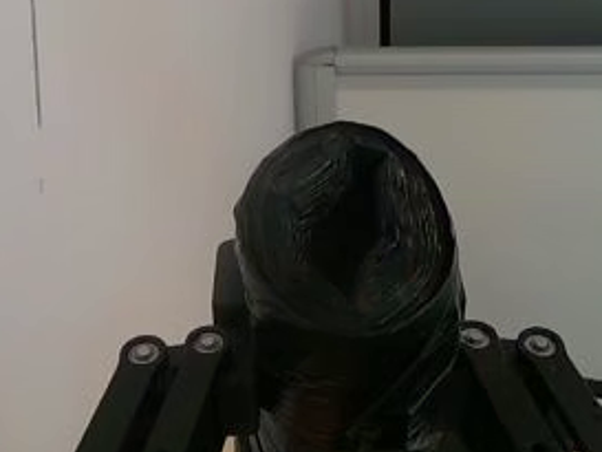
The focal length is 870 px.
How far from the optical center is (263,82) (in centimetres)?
69.7

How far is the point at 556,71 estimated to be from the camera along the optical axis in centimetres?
78.1

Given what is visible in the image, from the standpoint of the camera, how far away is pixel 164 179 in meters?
0.48

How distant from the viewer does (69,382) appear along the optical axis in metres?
0.39

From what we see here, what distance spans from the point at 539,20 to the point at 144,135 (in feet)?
2.76

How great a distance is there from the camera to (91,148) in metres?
0.39

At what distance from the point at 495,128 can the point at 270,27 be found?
0.794 ft

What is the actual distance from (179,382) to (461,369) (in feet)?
0.16

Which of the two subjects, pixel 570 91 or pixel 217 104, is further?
pixel 570 91

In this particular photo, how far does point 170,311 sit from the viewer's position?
1.680 ft

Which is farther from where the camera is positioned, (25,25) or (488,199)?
(488,199)

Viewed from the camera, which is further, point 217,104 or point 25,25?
point 217,104

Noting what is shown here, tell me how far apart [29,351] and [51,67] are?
0.12m

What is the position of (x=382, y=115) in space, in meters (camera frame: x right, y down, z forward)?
(0.076, -0.103, 0.803)

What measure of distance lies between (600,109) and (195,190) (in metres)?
0.43

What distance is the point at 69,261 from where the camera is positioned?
380mm

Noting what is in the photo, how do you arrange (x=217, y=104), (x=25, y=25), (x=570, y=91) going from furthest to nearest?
1. (x=570, y=91)
2. (x=217, y=104)
3. (x=25, y=25)

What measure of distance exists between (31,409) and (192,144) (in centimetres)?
21.1

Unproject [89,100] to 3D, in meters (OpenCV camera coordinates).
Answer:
(-0.092, -0.055, 0.377)

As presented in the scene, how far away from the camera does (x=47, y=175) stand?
349 millimetres

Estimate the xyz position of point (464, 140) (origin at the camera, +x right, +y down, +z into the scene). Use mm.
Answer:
(153, -81, 809)

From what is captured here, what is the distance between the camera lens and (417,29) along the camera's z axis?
1.16 m

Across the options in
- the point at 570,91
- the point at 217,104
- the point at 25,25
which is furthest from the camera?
the point at 570,91
